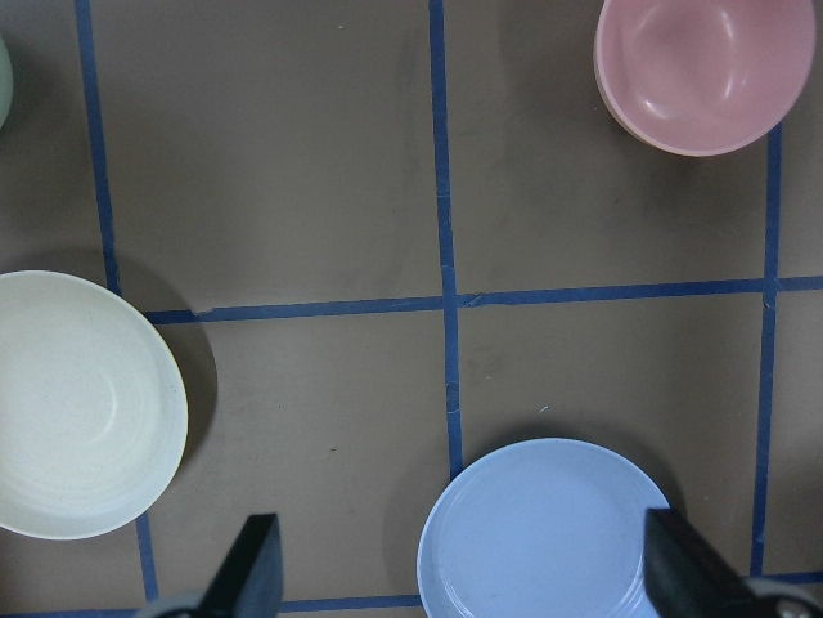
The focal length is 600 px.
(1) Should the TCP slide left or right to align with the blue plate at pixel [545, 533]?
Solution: right
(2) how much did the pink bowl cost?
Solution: i can't tell the pink bowl's price from a photo.
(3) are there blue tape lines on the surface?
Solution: yes, blue tape lines run across the brown surface.
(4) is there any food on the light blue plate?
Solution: no, it looks empty.
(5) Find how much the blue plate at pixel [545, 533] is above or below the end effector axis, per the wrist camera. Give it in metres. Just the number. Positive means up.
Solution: -0.151
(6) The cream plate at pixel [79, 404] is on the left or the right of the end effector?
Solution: left
